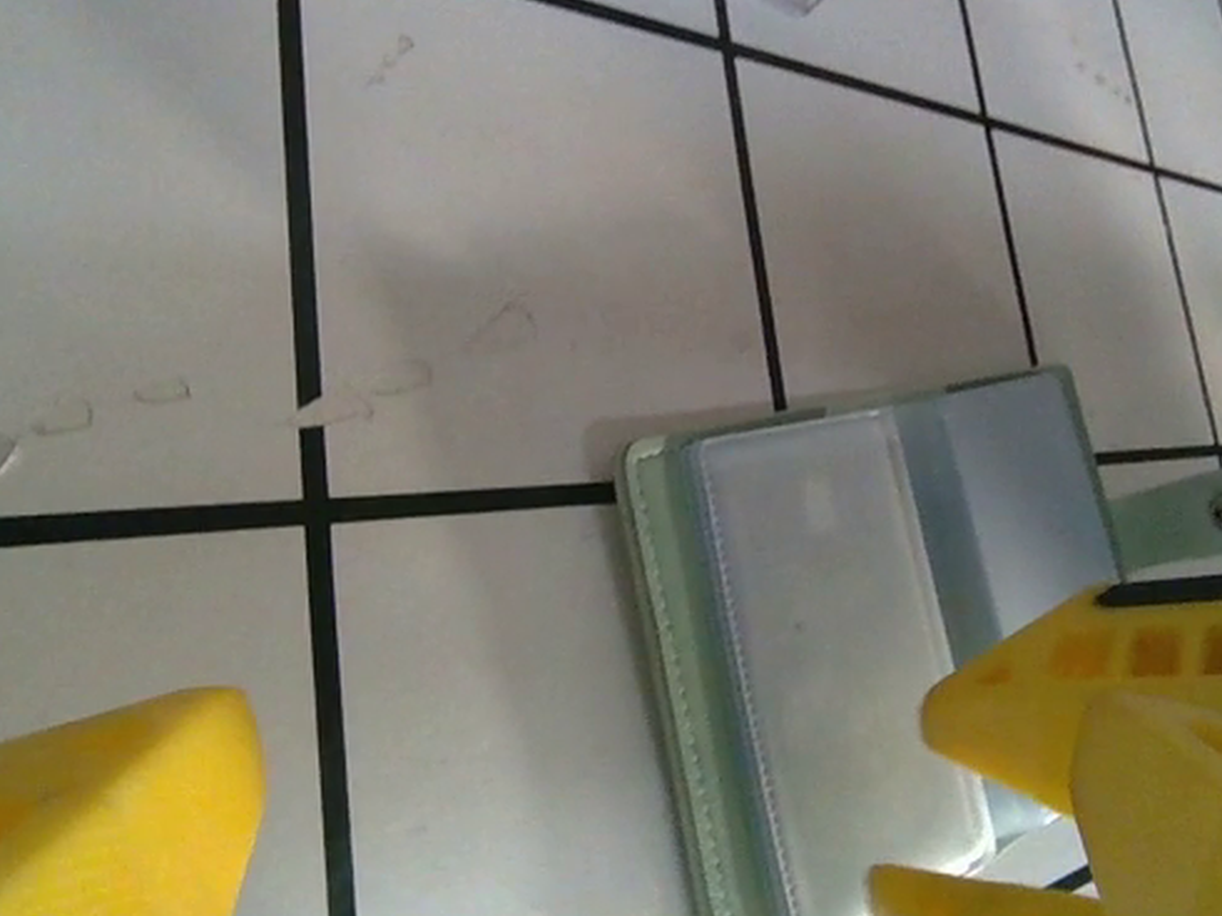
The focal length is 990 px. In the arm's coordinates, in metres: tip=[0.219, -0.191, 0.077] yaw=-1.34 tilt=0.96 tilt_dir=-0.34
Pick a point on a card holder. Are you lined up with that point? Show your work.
Card holder: at (842, 678)
Spot straight below the gripper: (379, 720)
Gap right in the picture ≈ 0.088 m
Gap up in the picture ≈ 0.007 m
Picture right, in the arm's axes = (cos(yaw), sin(yaw)) = (cos(-1.34), sin(-1.34)) = (0.229, -0.973)
Picture up, in the arm's axes = (-sin(yaw), cos(yaw)) = (0.973, 0.229)
Move = gap right × picture right + gap up × picture up = 0.088 × (0.229, -0.973) + 0.007 × (0.973, 0.229) = (0.027, -0.084) m
New position = tip + move = (0.219, -0.191) + (0.027, -0.084) = (0.246, -0.275) m
Length of the move = √(0.027² + (-0.084)²) = 0.088 m
Lined up (within 0.02 m)? 0.088 ≥ 0.02, so no
